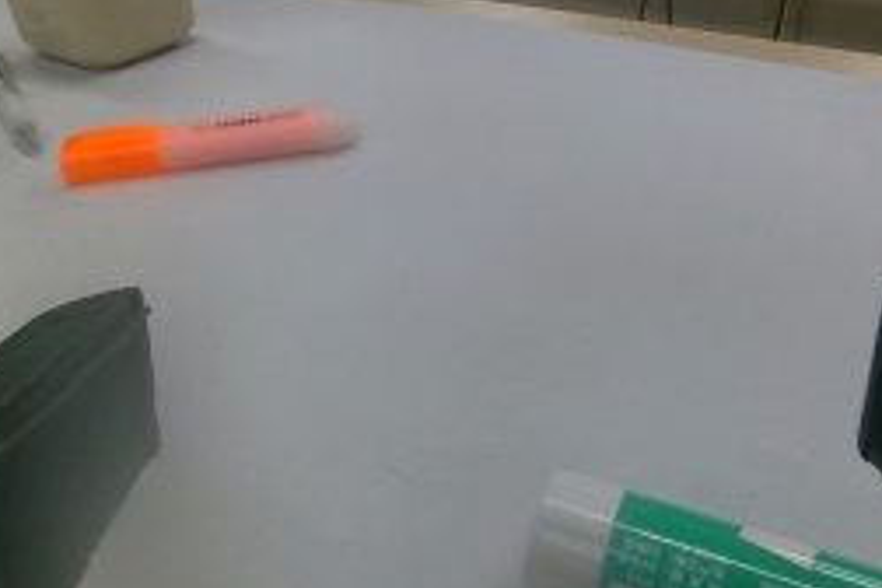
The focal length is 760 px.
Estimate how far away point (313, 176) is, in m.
0.308
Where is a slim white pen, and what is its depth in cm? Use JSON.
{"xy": [8, 103], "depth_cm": 37.7}
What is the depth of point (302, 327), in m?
0.229
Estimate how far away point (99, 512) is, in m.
0.080
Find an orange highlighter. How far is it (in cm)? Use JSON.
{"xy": [124, 152], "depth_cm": 30.6}
